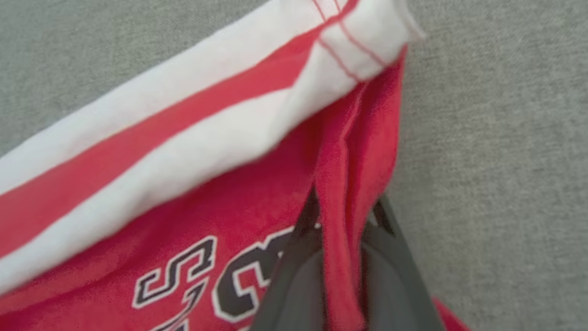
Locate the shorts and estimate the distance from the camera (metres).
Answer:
(65, 304), 0.119 metres

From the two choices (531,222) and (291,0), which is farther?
(291,0)

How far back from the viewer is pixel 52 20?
6.87 inches

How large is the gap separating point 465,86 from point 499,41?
0.057ft

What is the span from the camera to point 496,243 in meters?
0.092

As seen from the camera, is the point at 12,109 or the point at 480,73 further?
the point at 12,109

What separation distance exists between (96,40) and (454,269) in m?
0.156

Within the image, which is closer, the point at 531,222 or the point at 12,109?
the point at 531,222

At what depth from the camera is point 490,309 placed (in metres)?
0.089

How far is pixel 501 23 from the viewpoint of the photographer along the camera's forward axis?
106 millimetres

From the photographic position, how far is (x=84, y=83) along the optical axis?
0.154 meters

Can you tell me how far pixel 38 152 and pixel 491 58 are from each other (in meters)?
0.146

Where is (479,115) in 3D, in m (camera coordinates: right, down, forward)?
(0.051, -0.014, 0.102)

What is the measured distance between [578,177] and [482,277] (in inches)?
1.36

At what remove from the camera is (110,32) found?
0.159 meters

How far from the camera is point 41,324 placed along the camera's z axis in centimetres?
12.0

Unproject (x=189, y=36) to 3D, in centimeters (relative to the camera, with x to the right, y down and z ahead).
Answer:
(-3.8, -4.7, 14.3)

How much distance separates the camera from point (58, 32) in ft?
0.556
